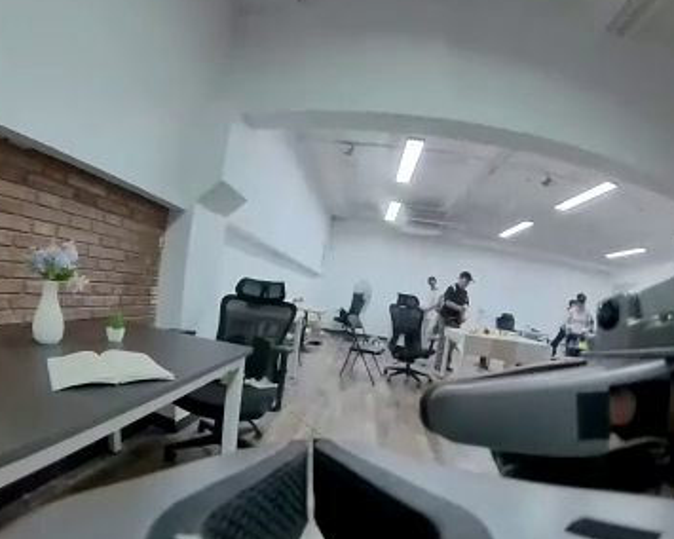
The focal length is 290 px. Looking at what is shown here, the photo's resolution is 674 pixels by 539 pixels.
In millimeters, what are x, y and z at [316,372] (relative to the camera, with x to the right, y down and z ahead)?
(-255, 1320, 3479)

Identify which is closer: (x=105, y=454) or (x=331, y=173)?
(x=105, y=454)

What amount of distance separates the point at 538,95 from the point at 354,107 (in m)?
1.220

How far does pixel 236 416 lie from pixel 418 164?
4140 mm

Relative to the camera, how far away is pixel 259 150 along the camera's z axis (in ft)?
8.678

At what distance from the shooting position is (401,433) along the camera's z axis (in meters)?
2.055

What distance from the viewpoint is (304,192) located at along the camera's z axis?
4.404 m

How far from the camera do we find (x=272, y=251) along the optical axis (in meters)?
3.504

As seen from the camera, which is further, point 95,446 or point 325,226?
point 325,226

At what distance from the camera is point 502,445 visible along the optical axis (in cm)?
8.9

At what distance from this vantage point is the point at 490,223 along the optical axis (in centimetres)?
546.4

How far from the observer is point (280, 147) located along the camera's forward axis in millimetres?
3199

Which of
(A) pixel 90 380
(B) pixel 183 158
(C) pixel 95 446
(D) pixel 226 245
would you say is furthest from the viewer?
(D) pixel 226 245

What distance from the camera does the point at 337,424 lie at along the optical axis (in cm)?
209.7

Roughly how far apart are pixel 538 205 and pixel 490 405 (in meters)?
5.763

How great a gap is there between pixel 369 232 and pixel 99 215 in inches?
196.26

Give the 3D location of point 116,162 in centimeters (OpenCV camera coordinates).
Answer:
(-97.1, -51.5, 105.4)

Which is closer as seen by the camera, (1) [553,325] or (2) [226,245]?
(2) [226,245]

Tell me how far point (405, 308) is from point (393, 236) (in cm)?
244.8

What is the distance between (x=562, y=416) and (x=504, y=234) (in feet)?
20.406

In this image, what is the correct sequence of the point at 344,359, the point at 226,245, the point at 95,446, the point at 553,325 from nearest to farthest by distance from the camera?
the point at 95,446, the point at 226,245, the point at 344,359, the point at 553,325

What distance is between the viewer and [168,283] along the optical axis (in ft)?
5.210

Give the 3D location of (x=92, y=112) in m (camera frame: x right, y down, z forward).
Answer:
(-0.966, -0.677, 0.867)
